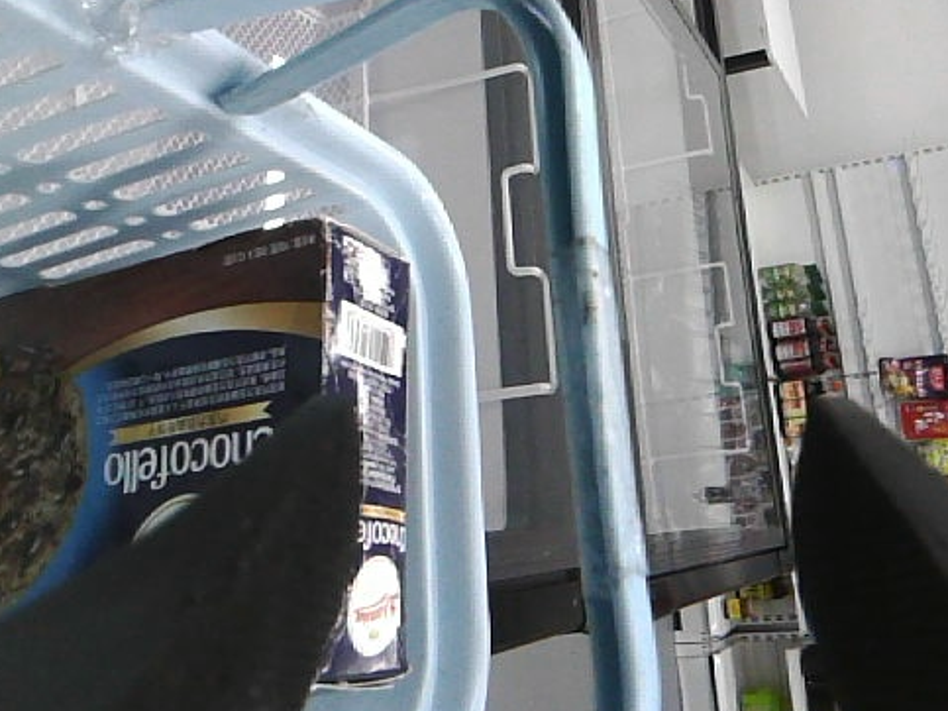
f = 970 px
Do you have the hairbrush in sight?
Nope.
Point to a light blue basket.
x=105, y=164
